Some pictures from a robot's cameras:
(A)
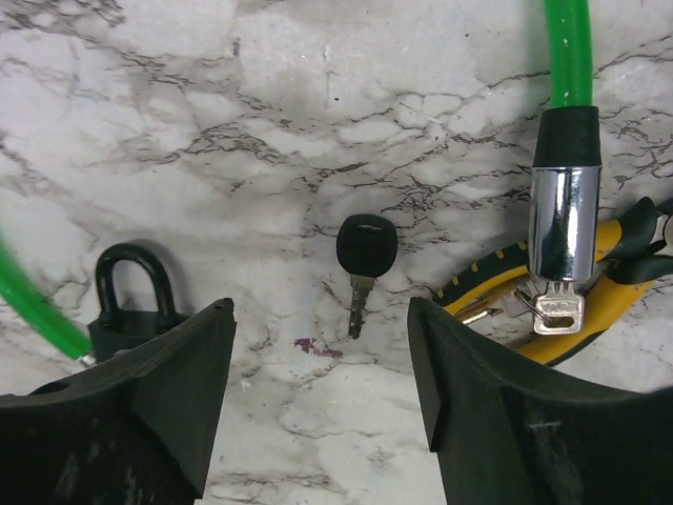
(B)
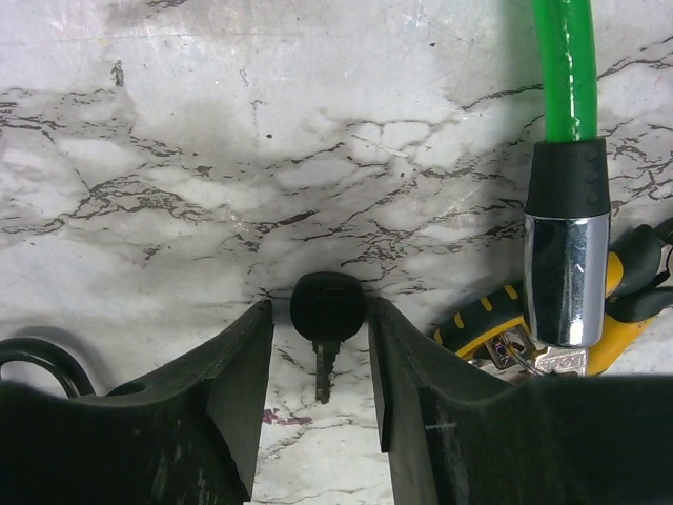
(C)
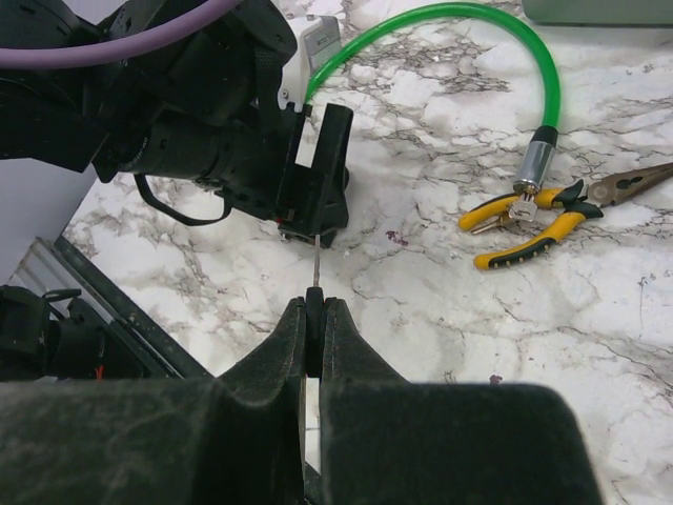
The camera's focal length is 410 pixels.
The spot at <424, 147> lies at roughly 396 mm from the camera.
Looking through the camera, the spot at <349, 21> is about 502 mm away.
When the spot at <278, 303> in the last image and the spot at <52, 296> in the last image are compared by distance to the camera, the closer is the spot at <278, 303> in the last image.
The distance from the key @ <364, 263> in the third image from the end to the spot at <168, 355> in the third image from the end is 104 mm.
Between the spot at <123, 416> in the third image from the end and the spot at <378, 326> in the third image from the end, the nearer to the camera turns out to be the spot at <123, 416> in the third image from the end.
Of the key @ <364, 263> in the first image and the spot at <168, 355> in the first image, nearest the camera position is the spot at <168, 355> in the first image.
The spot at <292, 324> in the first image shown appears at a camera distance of 208 mm.
